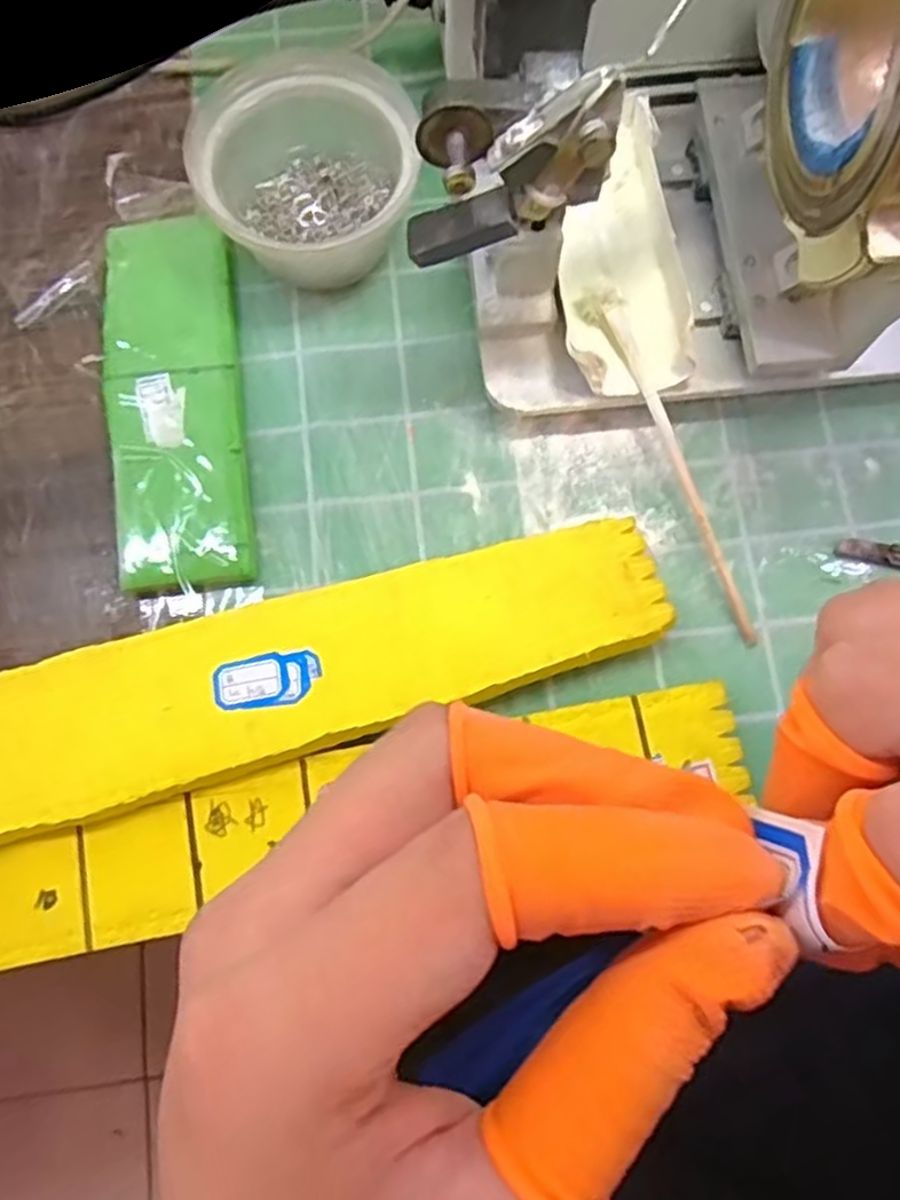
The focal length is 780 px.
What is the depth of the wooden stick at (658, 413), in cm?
33.6
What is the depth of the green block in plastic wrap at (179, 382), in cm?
35.8
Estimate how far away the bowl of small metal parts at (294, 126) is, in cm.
36.3
